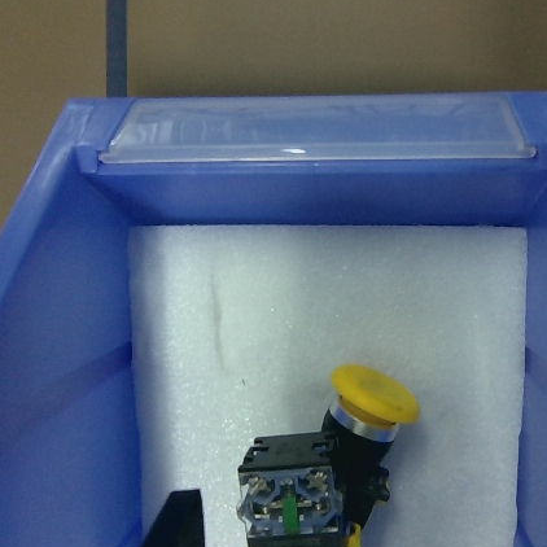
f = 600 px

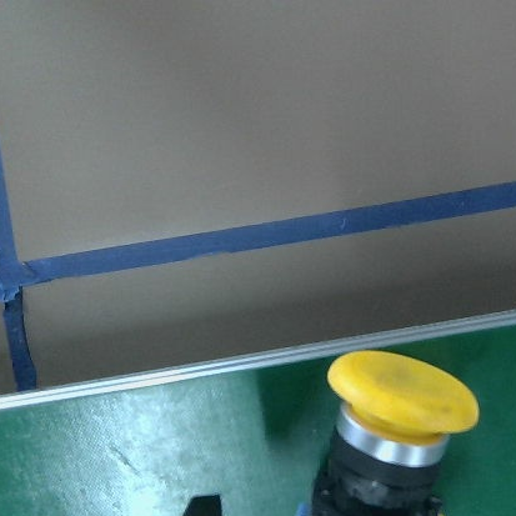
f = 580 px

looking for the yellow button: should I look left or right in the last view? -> Right
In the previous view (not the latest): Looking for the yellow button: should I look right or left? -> Right
